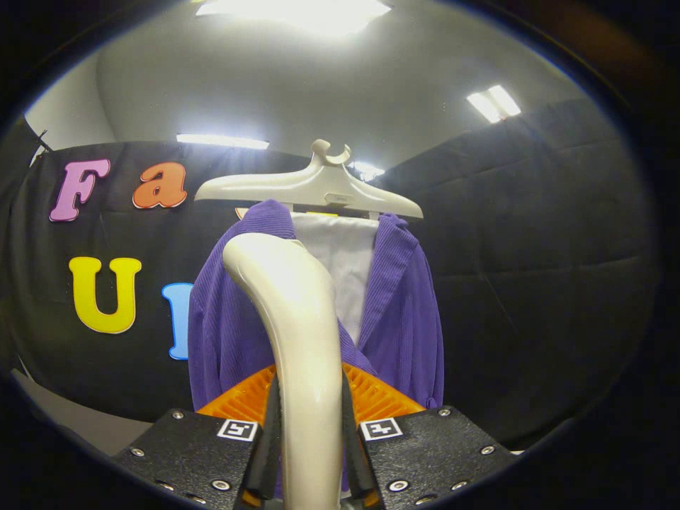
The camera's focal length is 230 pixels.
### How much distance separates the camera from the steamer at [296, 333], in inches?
about 4.3 inches

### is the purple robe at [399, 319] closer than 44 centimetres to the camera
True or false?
true

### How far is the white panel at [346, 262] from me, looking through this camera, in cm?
about 31.0 centimetres

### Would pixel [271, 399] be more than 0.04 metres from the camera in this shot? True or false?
true

